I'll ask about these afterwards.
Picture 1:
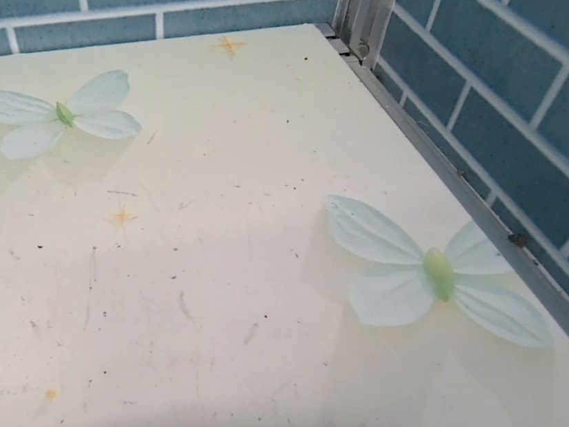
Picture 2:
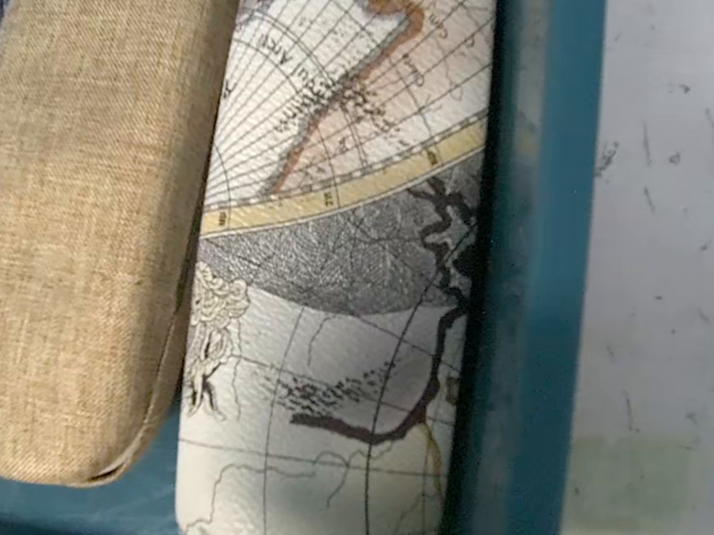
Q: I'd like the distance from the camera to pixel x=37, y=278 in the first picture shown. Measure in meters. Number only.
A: 0.201
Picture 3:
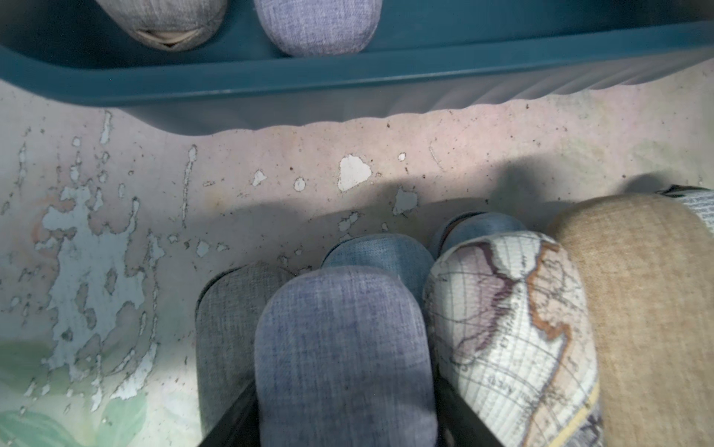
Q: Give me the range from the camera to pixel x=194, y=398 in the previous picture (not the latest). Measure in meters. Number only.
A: 0.130
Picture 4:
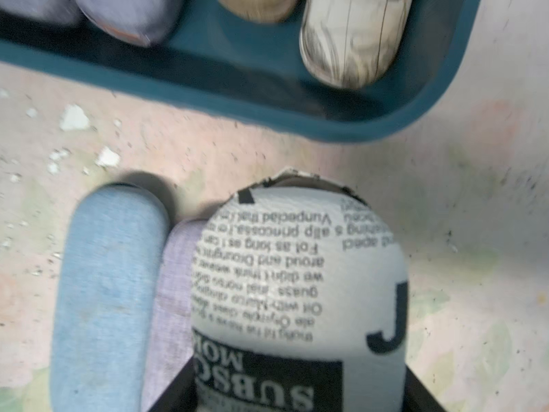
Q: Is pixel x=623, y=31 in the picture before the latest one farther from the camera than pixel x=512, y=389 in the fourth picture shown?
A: No.
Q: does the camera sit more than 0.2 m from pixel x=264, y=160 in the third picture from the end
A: No.
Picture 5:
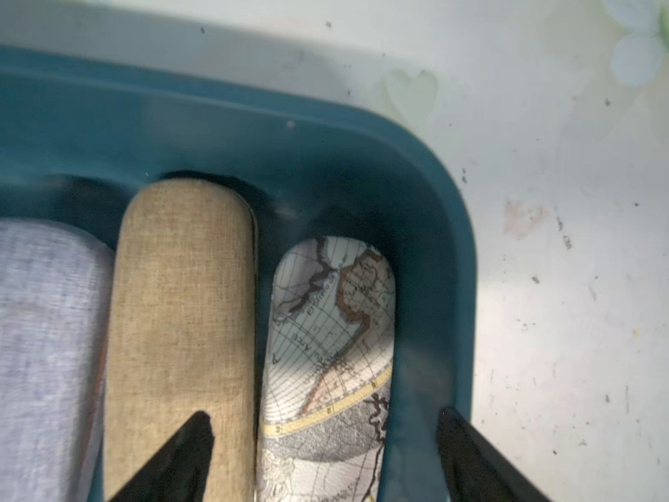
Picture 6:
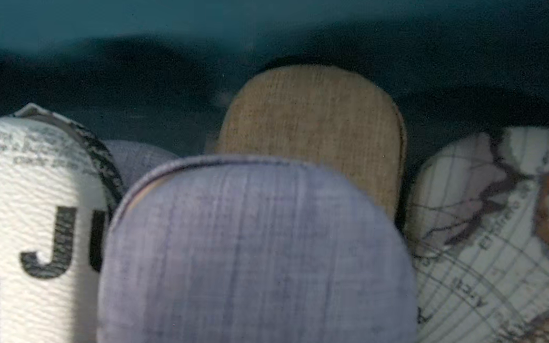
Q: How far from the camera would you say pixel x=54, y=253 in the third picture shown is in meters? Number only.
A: 0.130
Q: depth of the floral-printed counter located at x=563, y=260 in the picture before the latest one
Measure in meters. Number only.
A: 0.196
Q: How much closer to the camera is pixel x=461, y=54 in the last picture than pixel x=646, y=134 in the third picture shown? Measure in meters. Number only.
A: 0.042
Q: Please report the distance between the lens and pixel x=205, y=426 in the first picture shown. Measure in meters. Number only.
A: 0.169
